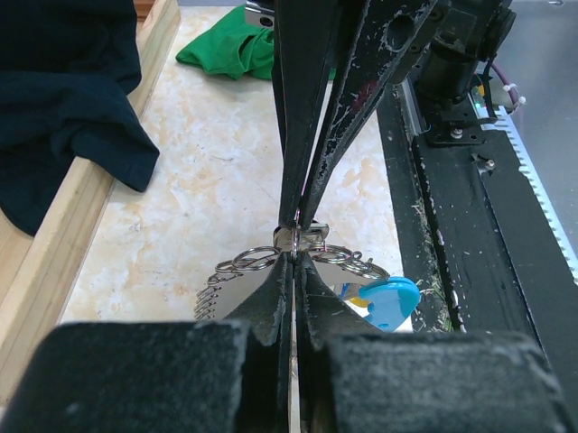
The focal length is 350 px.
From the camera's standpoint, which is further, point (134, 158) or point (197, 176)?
point (197, 176)

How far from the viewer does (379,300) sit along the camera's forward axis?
6.87 inches

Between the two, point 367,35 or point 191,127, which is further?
point 191,127

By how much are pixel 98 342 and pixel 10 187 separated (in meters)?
0.43

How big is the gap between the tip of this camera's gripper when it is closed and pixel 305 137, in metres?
0.06

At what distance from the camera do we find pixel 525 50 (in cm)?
53.3

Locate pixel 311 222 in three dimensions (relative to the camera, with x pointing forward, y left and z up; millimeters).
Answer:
(141, -7, -2)

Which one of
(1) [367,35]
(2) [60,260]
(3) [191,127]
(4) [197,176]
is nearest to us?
(1) [367,35]

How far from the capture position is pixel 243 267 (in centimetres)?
15.6

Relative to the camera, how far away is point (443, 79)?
424mm

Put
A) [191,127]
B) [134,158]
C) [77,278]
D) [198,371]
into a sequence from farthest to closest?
[191,127] > [134,158] > [77,278] > [198,371]

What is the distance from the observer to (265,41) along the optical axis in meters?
0.45

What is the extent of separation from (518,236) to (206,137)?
1.176ft

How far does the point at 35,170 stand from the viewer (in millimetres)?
370

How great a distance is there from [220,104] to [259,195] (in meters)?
0.16

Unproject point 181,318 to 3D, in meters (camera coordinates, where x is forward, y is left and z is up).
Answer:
(0.307, 0.098, -0.089)

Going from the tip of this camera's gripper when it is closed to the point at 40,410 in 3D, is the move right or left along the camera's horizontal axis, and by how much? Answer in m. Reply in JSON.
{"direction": "left", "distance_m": 0.023}

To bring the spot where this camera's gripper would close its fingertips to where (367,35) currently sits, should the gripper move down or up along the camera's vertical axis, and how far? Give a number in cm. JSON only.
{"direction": "up", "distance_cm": 7.1}

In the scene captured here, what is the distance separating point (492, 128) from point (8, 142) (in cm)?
52.3

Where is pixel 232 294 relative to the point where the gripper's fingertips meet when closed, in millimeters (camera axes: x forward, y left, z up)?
(15, 29, -17)

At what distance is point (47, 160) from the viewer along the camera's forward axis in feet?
1.20

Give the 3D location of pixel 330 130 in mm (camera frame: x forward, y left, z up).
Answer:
(118, -12, 29)

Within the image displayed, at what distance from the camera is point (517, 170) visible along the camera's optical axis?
0.39m

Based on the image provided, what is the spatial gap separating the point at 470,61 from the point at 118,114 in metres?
0.39

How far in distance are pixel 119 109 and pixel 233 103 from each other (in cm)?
15.5

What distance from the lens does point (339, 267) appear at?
157mm

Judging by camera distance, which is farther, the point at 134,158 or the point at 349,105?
the point at 134,158
